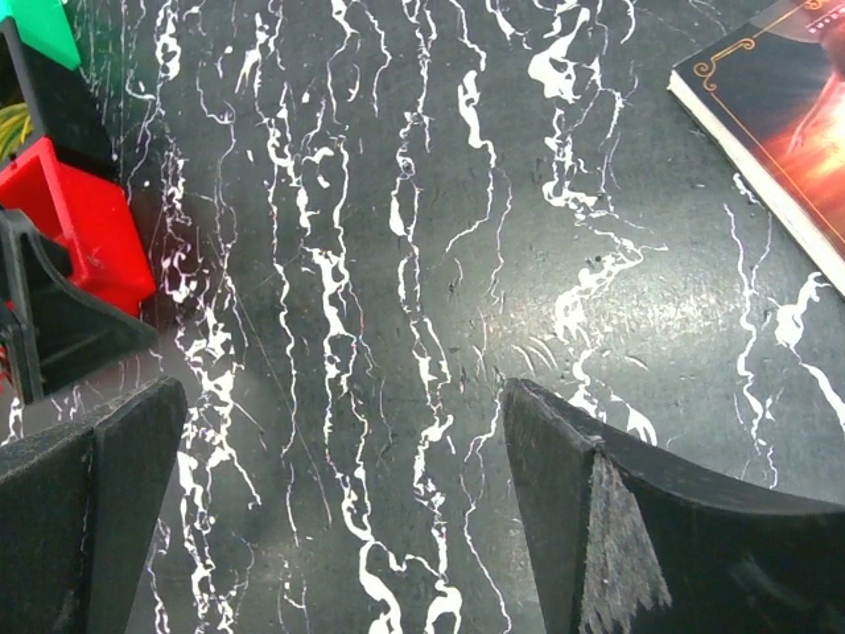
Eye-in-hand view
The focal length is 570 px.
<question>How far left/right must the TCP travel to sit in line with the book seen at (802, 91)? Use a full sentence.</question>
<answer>Relative to the jaws, the side-to-side position of the book seen at (802, 91) is 0.226 m to the right.</answer>
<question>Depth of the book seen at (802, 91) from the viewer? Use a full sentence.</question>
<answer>The depth at the book seen at (802, 91) is 0.282 m.</answer>
